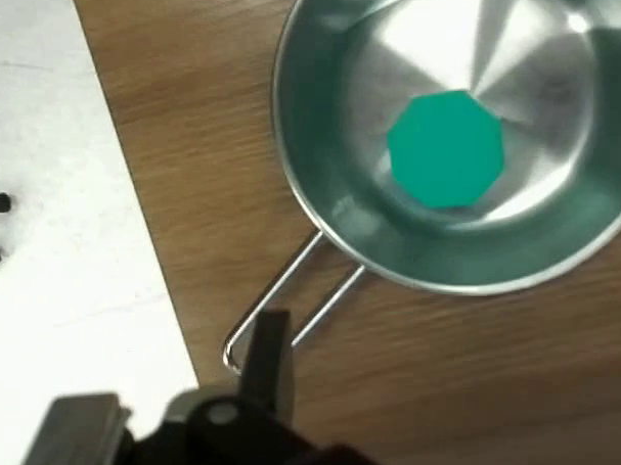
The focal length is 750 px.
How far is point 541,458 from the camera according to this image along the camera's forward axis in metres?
0.307

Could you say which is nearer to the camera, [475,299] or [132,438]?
[132,438]

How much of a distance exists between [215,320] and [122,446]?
0.728ft

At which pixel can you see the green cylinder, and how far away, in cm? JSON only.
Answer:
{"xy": [447, 150], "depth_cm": 28.9}

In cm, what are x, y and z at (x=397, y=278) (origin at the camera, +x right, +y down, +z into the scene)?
(3.3, 1.7, 28.0)

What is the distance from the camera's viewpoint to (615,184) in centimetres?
26.6

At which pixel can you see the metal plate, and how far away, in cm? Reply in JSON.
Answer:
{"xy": [468, 39], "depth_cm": 28.1}

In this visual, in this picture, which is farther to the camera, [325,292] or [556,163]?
[325,292]

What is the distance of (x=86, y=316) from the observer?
1.162m

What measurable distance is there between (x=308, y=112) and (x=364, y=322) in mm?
90

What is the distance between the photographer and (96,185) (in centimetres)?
111.6

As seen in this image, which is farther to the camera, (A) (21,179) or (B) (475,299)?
(A) (21,179)

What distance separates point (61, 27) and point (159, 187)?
33.50 inches

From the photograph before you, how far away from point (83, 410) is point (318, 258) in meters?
0.205

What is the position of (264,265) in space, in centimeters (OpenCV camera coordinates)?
(-1.9, 1.4, 31.9)

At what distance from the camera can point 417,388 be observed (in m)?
0.314

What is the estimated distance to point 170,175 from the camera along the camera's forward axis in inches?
12.63

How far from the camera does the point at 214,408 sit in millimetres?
114

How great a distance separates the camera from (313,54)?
0.930 feet
